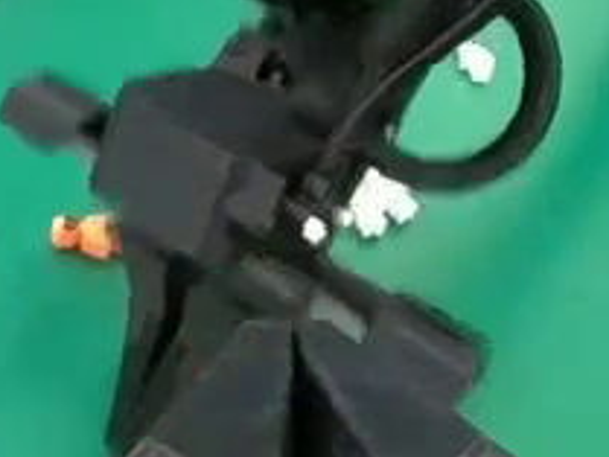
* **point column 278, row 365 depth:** 9.3 centimeters
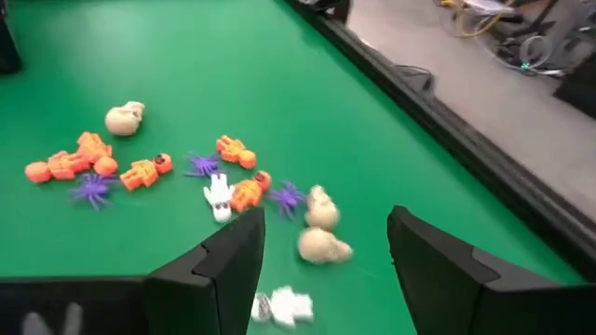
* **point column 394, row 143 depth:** 28.7 centimeters
